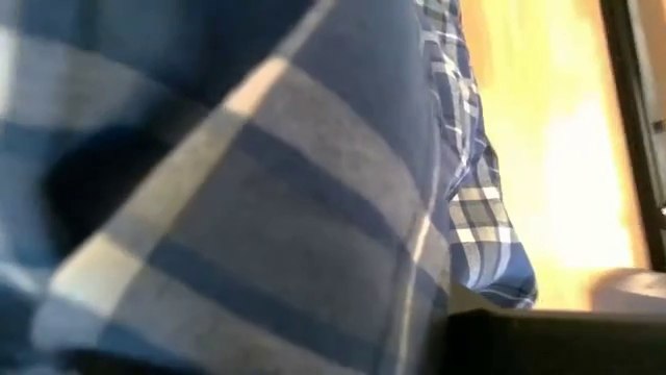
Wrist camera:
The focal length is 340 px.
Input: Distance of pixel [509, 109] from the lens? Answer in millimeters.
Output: 371
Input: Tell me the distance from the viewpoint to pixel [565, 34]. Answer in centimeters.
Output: 41.3
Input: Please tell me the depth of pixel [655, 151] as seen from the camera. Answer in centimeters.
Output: 42.6
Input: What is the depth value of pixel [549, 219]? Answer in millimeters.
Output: 370
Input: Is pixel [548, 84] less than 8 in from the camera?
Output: no
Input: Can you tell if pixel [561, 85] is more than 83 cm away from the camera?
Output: no
